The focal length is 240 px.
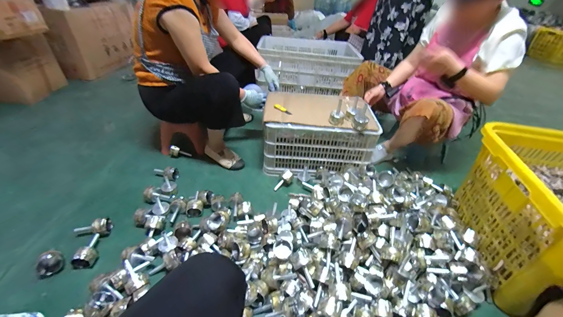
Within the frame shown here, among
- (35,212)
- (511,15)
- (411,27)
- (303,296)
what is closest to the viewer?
(303,296)

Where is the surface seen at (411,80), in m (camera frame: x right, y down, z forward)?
(0.694, -0.415, 1.262)

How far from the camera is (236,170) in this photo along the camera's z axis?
1.201 metres

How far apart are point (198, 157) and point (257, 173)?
33.1cm

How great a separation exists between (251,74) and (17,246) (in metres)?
1.273

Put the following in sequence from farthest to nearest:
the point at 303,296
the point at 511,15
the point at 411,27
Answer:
the point at 411,27 > the point at 511,15 > the point at 303,296

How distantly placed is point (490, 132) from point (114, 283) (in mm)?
1324

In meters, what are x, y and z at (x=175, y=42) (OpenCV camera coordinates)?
(-0.428, -0.467, 0.951)

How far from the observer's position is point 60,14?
66.56 inches

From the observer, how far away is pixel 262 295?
69.4 cm

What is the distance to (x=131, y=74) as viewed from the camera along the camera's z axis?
207.7cm

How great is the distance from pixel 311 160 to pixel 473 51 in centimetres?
83.3

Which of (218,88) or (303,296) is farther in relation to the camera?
(218,88)

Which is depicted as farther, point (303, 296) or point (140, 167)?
point (140, 167)

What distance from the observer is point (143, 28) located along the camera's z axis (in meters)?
0.895

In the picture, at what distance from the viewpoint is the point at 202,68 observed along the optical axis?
1030mm

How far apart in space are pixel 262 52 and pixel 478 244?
145.2 centimetres

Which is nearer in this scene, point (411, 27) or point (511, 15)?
point (511, 15)

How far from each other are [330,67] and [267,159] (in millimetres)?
816

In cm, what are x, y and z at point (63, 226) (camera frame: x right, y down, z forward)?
(-87.1, 26.9, 94.2)

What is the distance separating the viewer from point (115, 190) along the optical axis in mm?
1115

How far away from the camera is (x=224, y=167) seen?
122.4cm

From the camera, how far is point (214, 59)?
51.57 inches
